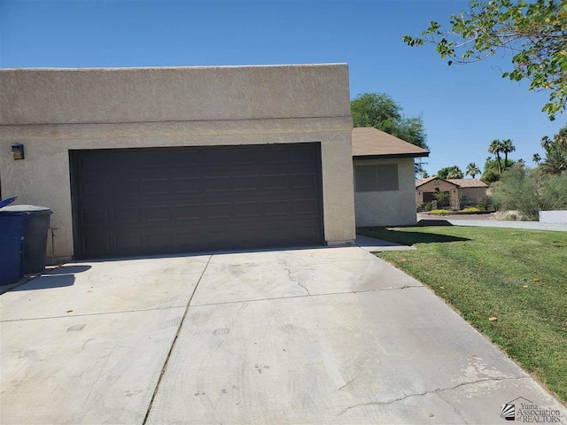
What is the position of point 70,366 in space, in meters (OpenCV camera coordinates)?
(-2.05, 1.48, 3.60)

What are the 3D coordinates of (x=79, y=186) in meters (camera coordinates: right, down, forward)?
(-4.92, -0.63, 8.98)

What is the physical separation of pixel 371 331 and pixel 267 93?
22.1ft

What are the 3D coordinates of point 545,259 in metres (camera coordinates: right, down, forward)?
(5.20, 0.94, 7.41)

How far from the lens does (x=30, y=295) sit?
19.4 ft

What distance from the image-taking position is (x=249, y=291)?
5.70 metres

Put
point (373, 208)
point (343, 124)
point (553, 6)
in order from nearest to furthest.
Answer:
point (553, 6), point (343, 124), point (373, 208)

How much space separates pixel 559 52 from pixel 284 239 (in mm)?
6490

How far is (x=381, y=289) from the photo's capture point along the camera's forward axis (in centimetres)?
555

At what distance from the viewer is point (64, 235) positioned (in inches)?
343

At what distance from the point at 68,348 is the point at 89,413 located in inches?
51.5

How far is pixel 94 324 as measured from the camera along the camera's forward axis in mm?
4586

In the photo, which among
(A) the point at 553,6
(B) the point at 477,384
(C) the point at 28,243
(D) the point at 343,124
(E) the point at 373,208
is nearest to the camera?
(B) the point at 477,384

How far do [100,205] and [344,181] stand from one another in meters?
6.01

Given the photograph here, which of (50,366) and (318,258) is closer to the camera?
(50,366)

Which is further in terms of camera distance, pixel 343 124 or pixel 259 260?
pixel 343 124

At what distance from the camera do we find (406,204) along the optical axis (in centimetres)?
1614

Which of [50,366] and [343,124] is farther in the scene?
[343,124]

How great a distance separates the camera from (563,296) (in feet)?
16.8

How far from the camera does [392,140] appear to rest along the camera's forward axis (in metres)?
17.8

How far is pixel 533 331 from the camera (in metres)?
4.05

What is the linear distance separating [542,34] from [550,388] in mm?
5406

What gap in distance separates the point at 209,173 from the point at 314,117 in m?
2.98
